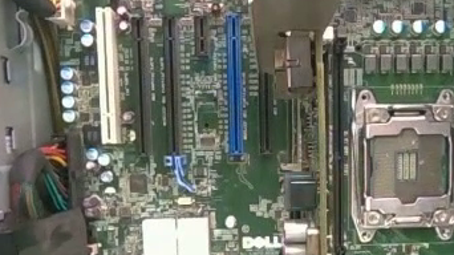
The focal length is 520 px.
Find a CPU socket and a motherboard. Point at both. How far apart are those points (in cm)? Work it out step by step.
CPU socket: pixel (406, 145), depth ≈ 35.4 cm
Motherboard: pixel (199, 193), depth ≈ 35.5 cm
Gap across the image ≈ 14.4 cm
Depth gap = 35.5 - 35.4 = 0.1 cm
Straight-line distance = √(gap across the image² + depth gap²) = √(14.4² + 0.1²) = 14.4 cm
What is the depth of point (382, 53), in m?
0.347
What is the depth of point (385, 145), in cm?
35.4
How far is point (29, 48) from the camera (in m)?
0.317
